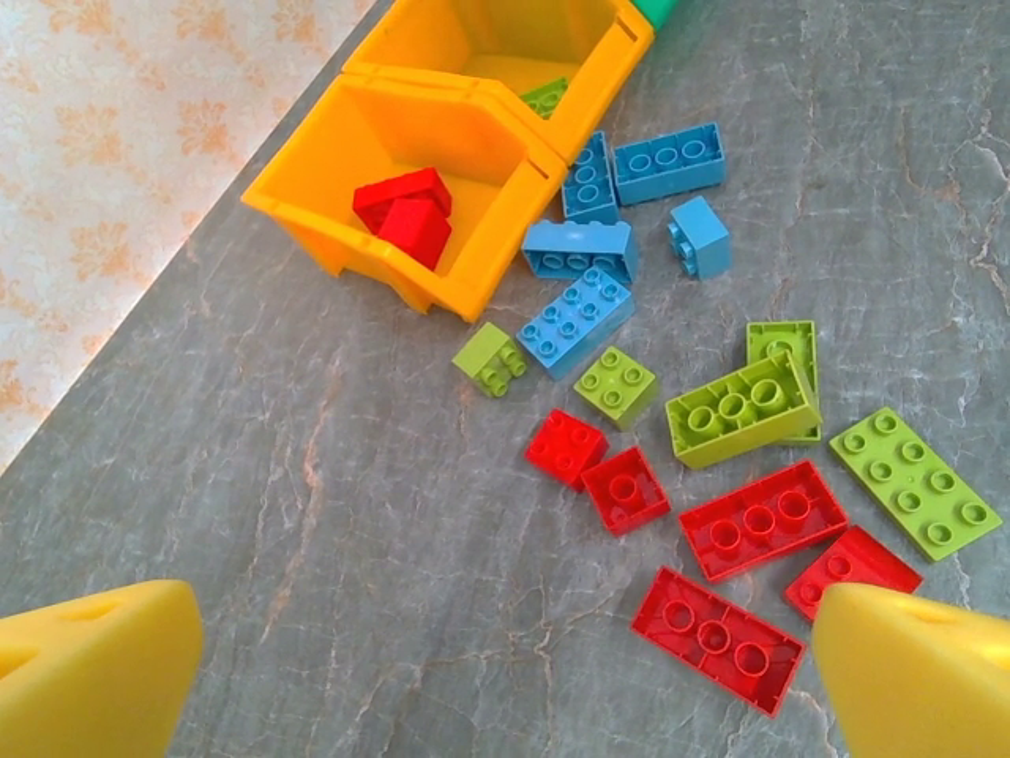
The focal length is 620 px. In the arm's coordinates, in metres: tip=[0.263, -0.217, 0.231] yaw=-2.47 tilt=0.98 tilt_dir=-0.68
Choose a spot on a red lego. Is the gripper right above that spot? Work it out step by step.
Red lego: pixel (731, 646)
Spot straight below the gripper: (667, 676)
Error right in the image ≈ 0.029 m
Error up in the image ≈ 0.010 m
Image right, in the arm's axes = (cos(yaw), sin(yaw)) = (cos(-2.47), sin(-2.47)) = (-0.783, -0.622)
Image up, in the arm's axes = (-sin(yaw), cos(yaw)) = (0.622, -0.783)
Move = error right × image right + error up × image up = 0.029 × (-0.783, -0.622) + 0.010 × (0.622, -0.783) = (-0.016, -0.026) m
Target = tip + move = (0.263, -0.217) + (-0.016, -0.026) = (0.247, -0.243) m
Length of the move = √((-0.016)² + (-0.026)²) = 0.031 m
Lined up (within 0.02 m)? 0.031 ≥ 0.02, so no
